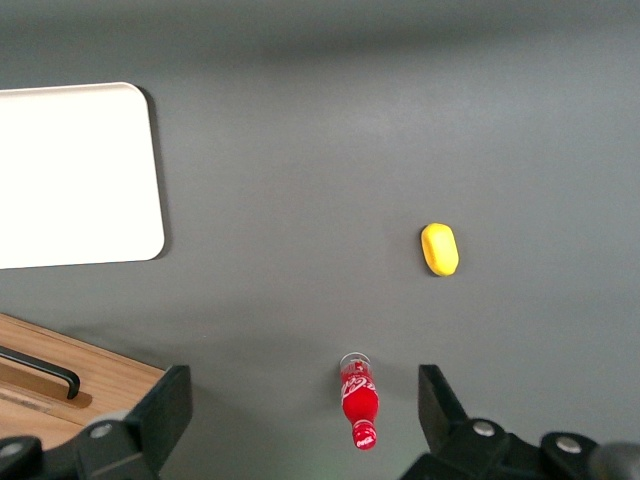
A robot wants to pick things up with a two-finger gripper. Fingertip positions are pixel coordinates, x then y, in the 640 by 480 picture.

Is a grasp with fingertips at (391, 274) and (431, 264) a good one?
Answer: No

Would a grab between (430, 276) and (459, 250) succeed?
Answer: Yes

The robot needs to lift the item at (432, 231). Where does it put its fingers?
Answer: [[417, 253], [456, 242]]

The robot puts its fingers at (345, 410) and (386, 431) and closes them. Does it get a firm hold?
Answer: Yes

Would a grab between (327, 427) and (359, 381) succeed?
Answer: No

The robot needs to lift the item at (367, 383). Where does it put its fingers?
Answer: [[339, 422], [385, 421]]

